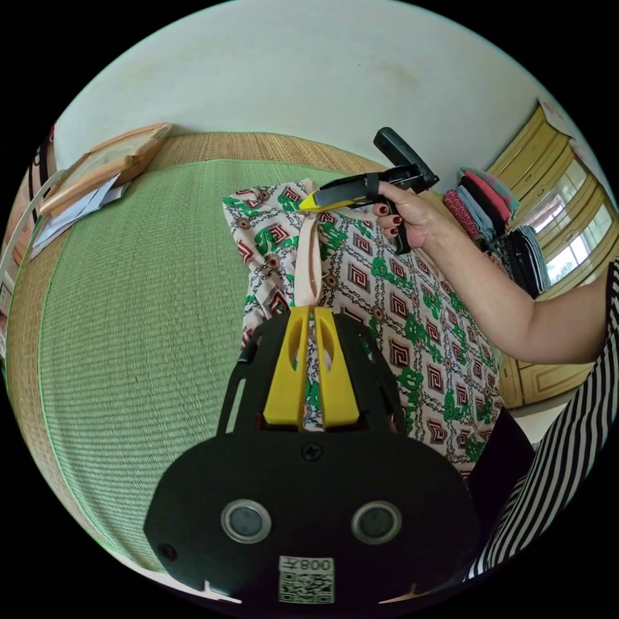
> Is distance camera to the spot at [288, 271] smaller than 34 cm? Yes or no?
Yes.
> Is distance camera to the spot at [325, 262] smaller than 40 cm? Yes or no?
Yes.
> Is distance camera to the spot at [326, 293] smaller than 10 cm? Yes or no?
No.
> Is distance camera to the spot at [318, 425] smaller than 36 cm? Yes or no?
Yes.
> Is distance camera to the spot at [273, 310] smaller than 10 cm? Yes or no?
No.
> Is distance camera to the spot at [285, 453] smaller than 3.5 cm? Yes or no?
No.
